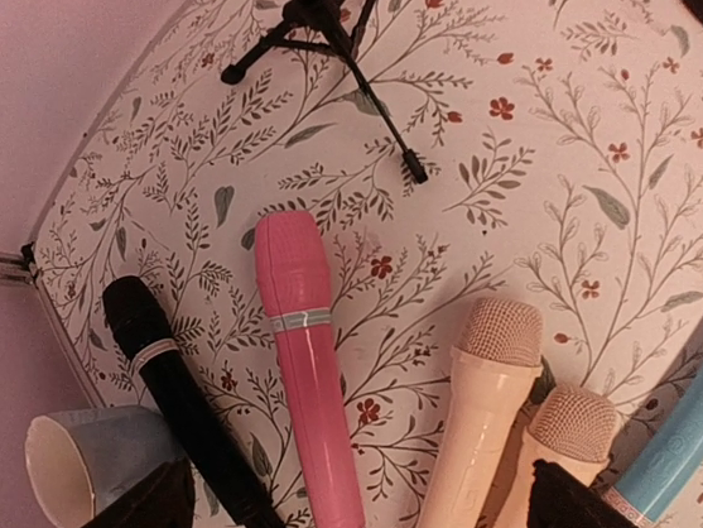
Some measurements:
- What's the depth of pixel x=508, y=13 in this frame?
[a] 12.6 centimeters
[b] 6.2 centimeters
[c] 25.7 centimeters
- c
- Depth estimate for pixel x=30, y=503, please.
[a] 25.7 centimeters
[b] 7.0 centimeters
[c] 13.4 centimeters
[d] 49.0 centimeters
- a
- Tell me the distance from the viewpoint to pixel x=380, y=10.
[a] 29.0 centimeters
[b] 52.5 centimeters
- a
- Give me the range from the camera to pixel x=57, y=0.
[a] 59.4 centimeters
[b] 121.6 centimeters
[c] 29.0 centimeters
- c
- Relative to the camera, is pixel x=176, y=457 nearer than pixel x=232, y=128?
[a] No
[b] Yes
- b
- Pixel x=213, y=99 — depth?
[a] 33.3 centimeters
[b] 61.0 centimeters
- a
